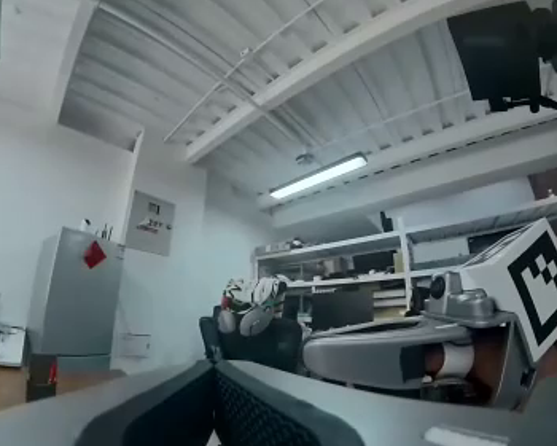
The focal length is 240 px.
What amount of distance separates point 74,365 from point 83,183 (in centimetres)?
165.9

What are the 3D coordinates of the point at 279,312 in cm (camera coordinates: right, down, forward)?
(1.8, 50.1, 130.1)

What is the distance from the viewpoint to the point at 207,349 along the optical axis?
2.06 meters

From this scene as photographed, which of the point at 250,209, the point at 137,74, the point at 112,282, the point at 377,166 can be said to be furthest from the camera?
the point at 250,209

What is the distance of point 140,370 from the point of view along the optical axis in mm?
1688

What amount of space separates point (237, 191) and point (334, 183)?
1494 millimetres

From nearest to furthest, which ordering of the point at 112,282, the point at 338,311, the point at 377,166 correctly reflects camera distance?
1. the point at 112,282
2. the point at 338,311
3. the point at 377,166

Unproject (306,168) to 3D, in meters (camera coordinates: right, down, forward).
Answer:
(0.398, -0.763, 3.411)

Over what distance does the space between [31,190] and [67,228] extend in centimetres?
83.2

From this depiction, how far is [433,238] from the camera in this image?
8.802 feet

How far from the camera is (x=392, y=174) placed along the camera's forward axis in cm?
340.2

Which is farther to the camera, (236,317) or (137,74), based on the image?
(137,74)

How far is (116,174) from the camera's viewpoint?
2125mm

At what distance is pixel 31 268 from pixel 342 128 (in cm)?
333.6

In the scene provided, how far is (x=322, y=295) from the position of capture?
2.47m

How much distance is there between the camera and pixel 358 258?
133.12 inches

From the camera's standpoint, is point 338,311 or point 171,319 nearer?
point 171,319

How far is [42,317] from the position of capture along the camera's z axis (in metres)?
0.94

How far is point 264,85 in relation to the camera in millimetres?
2082

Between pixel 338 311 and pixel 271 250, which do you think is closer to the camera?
pixel 338 311

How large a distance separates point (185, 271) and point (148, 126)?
168.8cm

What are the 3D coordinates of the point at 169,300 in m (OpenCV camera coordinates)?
(-1.063, 0.772, 2.128)

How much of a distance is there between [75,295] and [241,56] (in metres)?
2.21
